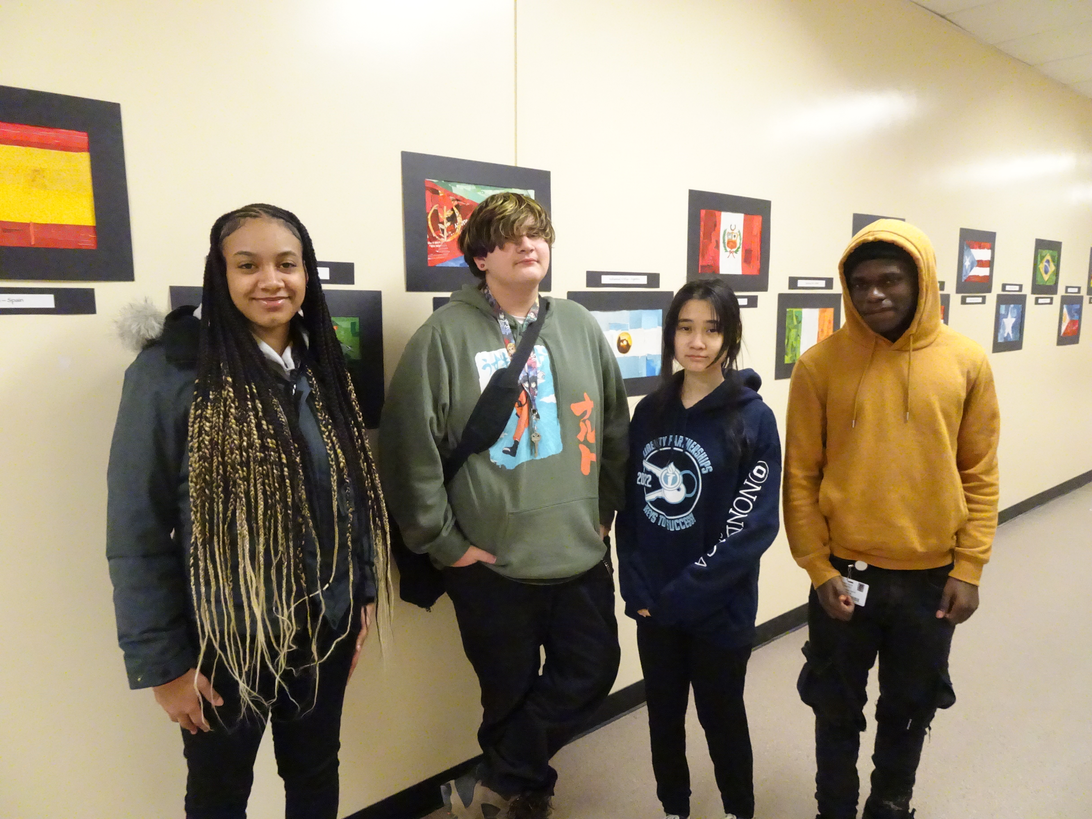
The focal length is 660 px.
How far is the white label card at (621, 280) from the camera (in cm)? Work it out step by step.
Opposite edges: (600, 279), (648, 279)
Actual size ≈ 16.2 cm
Size in the image = 648 − 600 = 48 px
Distance from the camera = focal length × actual size / size in the image = 660 × 16.2 / 48 = 222.8 cm
